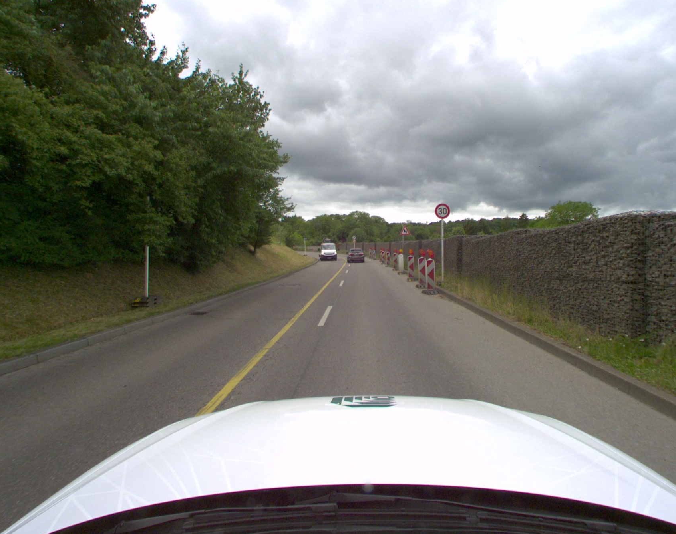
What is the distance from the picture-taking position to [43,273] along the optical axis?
933 cm

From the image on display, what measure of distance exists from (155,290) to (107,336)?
212 inches

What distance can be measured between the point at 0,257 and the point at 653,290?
438 inches

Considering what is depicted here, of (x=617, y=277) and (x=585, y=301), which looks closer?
(x=617, y=277)

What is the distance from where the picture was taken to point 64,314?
27.7 feet

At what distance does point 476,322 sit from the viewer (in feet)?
26.6

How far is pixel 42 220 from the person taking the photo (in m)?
9.68

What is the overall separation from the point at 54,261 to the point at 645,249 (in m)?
11.7

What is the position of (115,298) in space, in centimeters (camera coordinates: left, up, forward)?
(580, -79, 1053)

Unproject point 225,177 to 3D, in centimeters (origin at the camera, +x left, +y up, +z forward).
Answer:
(411, 324, 1429)

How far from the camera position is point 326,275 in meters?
24.4

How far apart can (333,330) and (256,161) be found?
25.6ft

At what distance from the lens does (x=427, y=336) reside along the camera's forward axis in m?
6.89

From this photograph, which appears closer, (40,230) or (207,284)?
(40,230)

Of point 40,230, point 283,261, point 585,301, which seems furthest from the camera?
point 283,261

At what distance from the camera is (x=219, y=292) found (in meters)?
13.9

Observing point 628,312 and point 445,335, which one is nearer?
point 628,312

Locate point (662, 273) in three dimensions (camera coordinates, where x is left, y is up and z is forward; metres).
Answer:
(-4.48, -0.09, 5.13)

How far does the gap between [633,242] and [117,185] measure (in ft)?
35.9

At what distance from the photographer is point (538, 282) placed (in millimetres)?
8332

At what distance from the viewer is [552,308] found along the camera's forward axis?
25.0ft

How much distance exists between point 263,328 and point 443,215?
9.27 meters

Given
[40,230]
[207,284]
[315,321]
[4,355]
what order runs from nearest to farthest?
[4,355]
[315,321]
[40,230]
[207,284]
